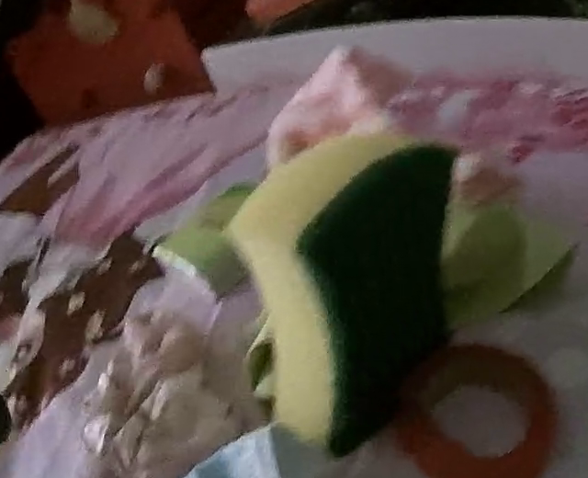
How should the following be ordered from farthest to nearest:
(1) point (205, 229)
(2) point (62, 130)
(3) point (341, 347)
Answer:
1. (2) point (62, 130)
2. (1) point (205, 229)
3. (3) point (341, 347)

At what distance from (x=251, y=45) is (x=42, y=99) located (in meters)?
0.325

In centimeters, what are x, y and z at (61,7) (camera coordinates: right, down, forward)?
(-27.0, -27.8, 58.0)

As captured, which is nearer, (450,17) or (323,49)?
(450,17)

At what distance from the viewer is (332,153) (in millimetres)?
163

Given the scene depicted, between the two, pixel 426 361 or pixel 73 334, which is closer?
pixel 426 361

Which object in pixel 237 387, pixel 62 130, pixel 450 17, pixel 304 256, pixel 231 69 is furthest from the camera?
pixel 62 130

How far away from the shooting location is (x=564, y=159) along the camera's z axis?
0.947 ft

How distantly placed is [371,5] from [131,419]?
37.9cm

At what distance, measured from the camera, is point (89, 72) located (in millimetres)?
615

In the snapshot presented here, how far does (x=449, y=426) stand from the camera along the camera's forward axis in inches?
7.47

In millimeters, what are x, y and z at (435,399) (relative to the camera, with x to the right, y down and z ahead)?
(52, 58, 197)

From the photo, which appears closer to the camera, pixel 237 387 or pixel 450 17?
pixel 237 387

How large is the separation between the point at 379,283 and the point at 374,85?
90 millimetres

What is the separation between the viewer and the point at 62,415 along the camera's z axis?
0.258m

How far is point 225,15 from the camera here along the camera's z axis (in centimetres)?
55.1

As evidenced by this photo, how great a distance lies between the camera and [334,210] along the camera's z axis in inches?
5.64

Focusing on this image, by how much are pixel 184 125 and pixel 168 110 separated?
0.183 ft

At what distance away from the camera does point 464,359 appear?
0.197 metres

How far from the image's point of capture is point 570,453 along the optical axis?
165 mm

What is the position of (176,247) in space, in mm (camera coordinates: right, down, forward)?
(-61, 3, 292)

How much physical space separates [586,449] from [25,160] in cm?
55.4

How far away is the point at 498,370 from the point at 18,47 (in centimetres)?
66.2
